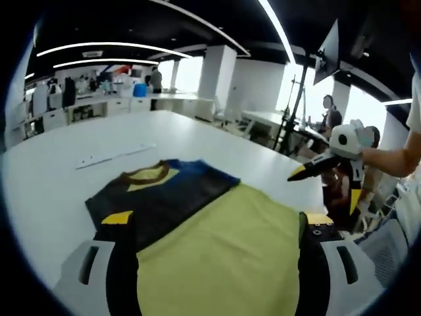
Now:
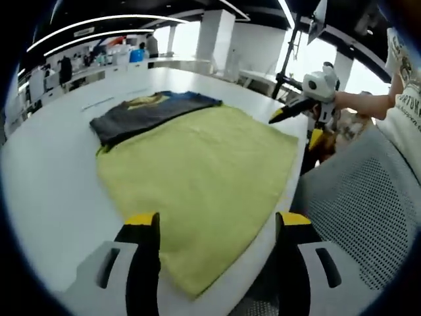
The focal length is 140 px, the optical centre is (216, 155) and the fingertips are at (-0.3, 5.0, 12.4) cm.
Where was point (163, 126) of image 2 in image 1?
[176, 232]
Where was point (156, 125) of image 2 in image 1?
[168, 231]
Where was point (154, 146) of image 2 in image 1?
[170, 267]
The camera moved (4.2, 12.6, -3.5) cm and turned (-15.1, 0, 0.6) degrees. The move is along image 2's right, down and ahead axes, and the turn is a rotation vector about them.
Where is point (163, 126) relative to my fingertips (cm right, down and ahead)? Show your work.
Match in image 1: (176, 232)
Lens distortion: too large to triangulate
Depth ≈ 25.6 cm
Right of the camera ≈ -10.4 cm
Down from the camera ≈ -5.6 cm
From the fingertips = (right, down, depth) - fingertips = (-10.4, -5.6, 25.6) - (-0.3, 5.0, 12.4) = (-10.1, -10.6, 13.2) cm
Between the fingers? no
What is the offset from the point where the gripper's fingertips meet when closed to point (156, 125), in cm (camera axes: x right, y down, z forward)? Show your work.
Match in image 1: (168, 231)
Lens distortion: too large to triangulate
Depth ≈ 25.3 cm
Right of the camera ≈ -11.7 cm
Down from the camera ≈ -5.9 cm
From the fingertips = (right, down, depth) - fingertips = (-11.7, -5.9, 25.3) - (-0.3, 5.0, 12.4) = (-11.4, -10.9, 12.9) cm
Between the fingers? no
